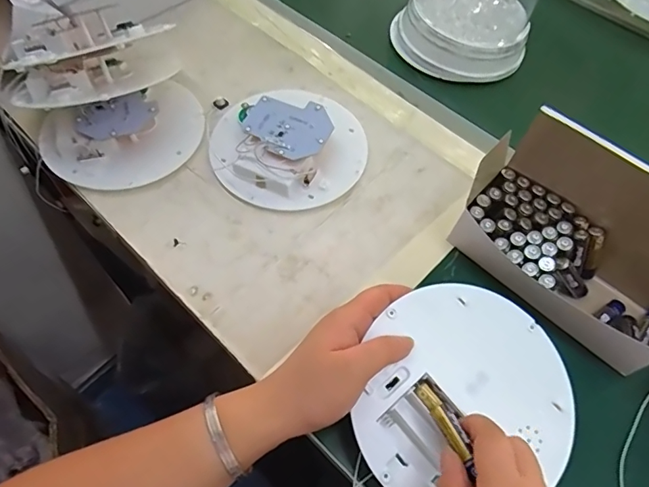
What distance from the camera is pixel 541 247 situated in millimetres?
359

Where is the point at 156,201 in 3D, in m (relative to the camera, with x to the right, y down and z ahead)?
(-0.151, -0.038, 0.418)

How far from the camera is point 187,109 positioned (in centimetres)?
46.2

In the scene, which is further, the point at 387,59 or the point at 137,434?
the point at 387,59

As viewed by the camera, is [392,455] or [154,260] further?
[154,260]

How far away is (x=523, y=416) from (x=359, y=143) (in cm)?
27.8

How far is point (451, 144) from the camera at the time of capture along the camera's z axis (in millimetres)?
477

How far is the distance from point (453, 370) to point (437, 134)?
26.1 centimetres

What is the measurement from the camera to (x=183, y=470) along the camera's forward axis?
0.282 meters

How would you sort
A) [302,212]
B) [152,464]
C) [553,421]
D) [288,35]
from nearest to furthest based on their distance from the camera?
[152,464]
[553,421]
[302,212]
[288,35]

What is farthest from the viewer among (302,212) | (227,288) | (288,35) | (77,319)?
(77,319)

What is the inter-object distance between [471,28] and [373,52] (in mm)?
111

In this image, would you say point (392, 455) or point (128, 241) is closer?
point (392, 455)

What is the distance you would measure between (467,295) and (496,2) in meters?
0.335

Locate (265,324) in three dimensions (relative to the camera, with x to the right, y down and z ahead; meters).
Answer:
(-0.047, 0.065, 0.371)

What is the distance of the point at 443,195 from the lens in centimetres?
43.5

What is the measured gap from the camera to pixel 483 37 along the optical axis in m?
0.506

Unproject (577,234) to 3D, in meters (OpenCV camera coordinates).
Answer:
(0.201, -0.007, 0.367)

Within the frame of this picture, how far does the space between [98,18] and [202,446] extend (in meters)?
0.402

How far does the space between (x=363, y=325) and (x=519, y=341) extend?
112 millimetres

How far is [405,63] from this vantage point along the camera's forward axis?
0.536m

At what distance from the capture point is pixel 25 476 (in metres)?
0.280

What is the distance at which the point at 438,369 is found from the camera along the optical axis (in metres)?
0.317
